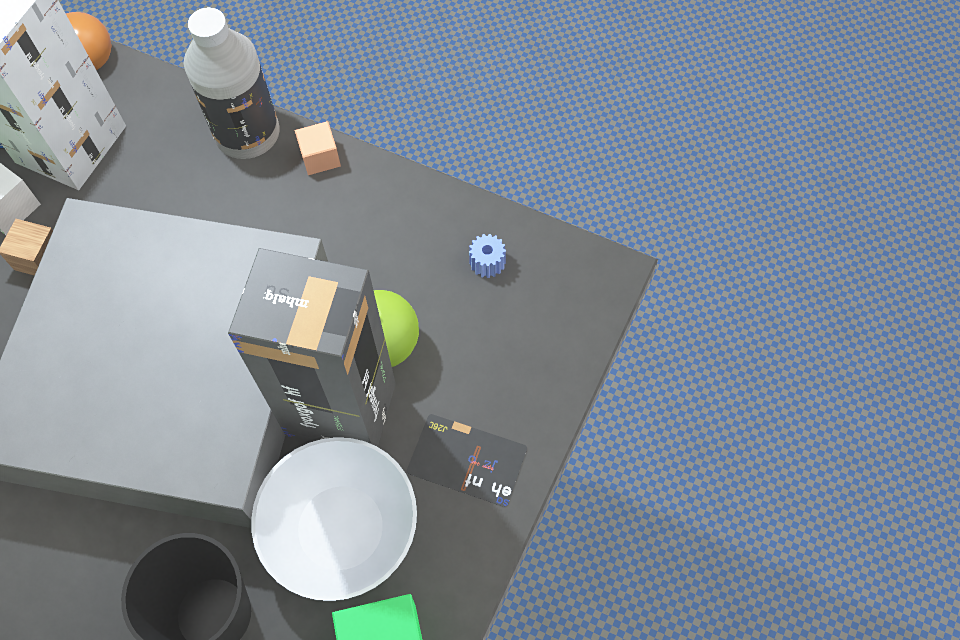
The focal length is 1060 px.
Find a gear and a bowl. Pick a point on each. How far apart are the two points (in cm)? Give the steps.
Gear: at (487, 255), depth ≈ 90.9 cm
Bowl: at (334, 519), depth ≈ 83.3 cm
Gap across the image ≈ 24.4 cm
Depth gap = 90.9 - 83.3 = 7.6 cm
Straight-line distance = √(gap across the image² + depth gap²) = √(24.4² + 7.6²) = 25.6 cm
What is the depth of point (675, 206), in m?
1.849
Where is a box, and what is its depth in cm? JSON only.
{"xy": [315, 346], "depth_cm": 67.5}
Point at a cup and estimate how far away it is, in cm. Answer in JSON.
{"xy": [185, 592], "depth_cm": 80.8}
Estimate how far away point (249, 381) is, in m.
0.823
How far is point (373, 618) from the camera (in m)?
0.754
